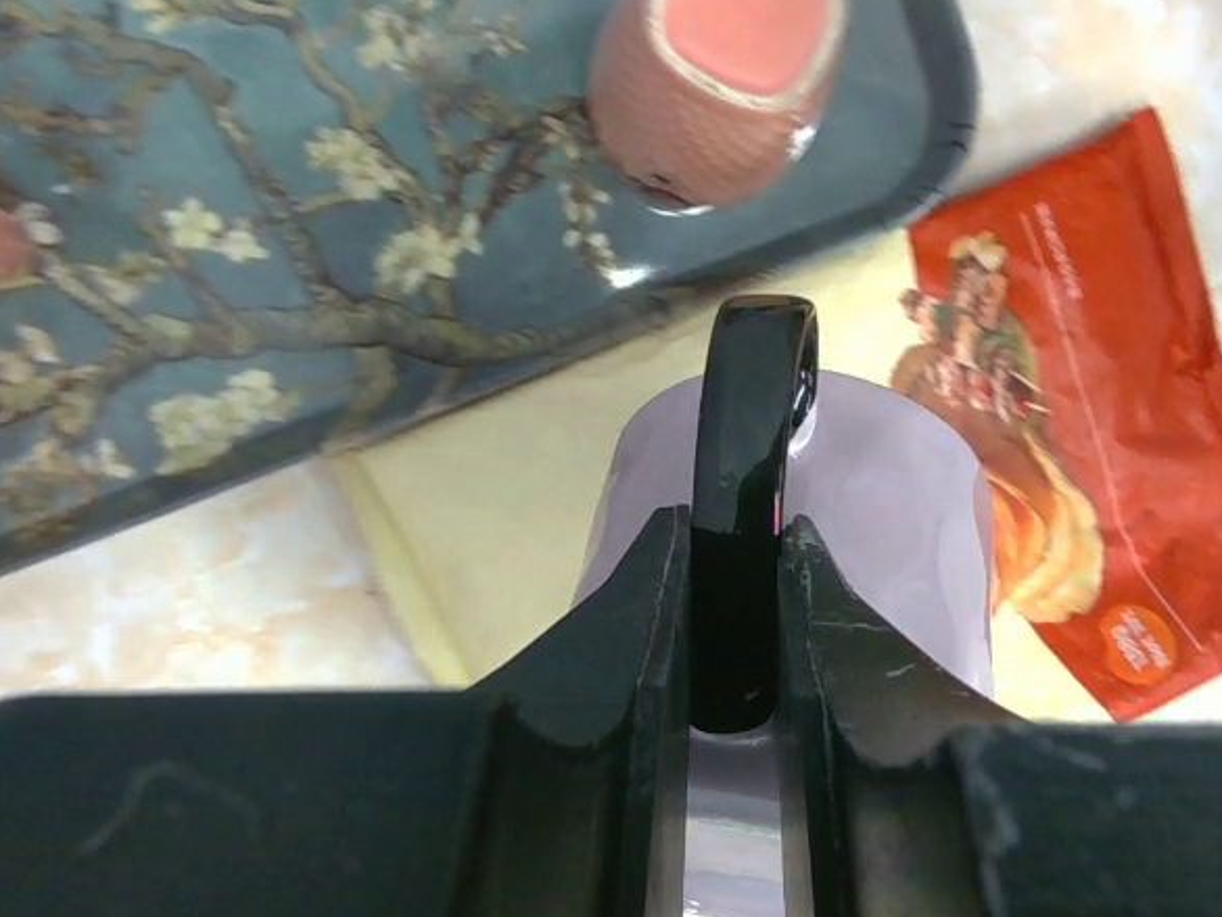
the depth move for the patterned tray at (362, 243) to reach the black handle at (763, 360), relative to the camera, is closer
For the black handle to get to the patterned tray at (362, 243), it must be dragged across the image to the left.
